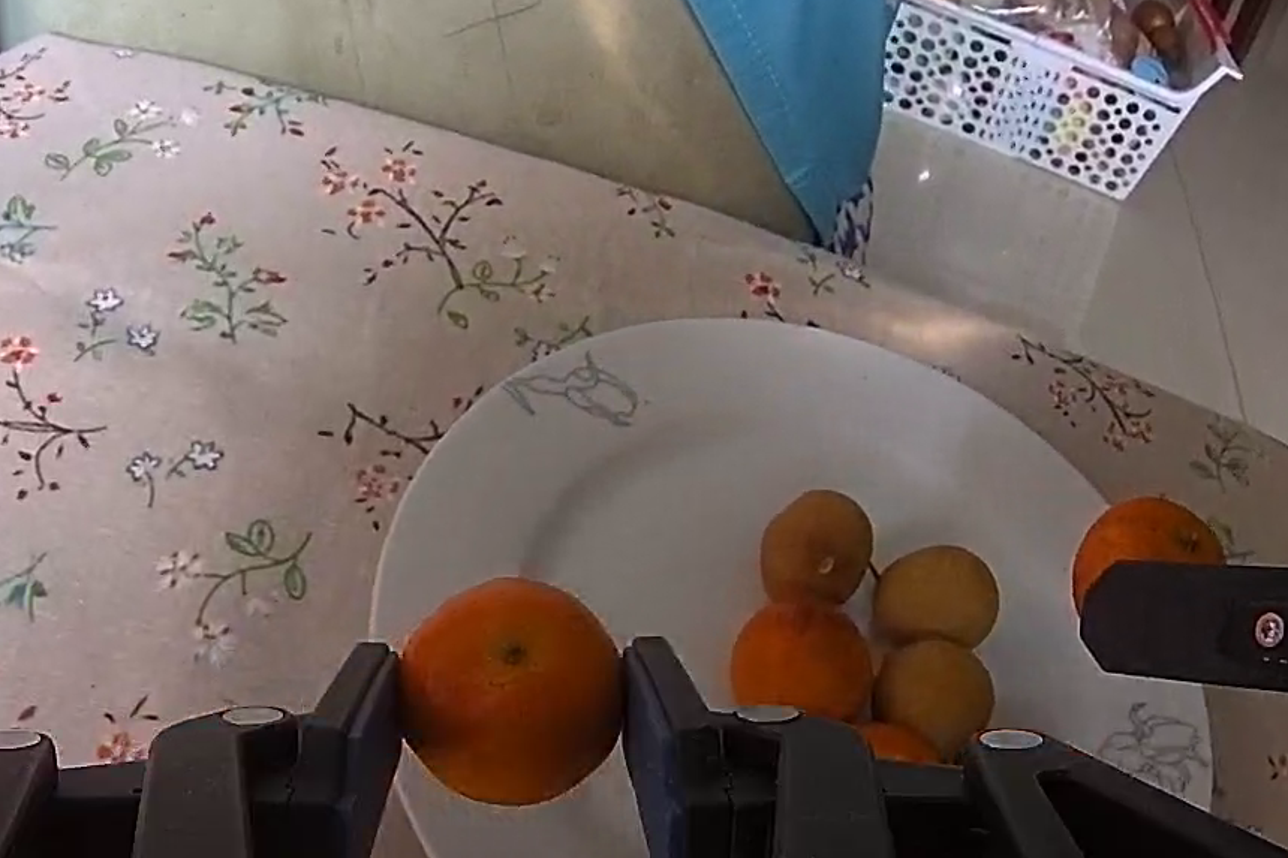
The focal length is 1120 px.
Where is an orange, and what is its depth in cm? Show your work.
Location: (512, 691)
Endpoints: (502, 576), (521, 806)
Size in pixels = sqrt((521 - 502)^2 + (806 - 576)^2) = 231 px
Physical size ≈ 3.2 cm
Distance from the camera = focal length * physical size / size in pixels = 1120 * 3.2 / 231 = 15.5 cm
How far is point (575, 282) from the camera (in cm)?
33.0
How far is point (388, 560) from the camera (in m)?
0.238
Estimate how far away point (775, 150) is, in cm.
34.4
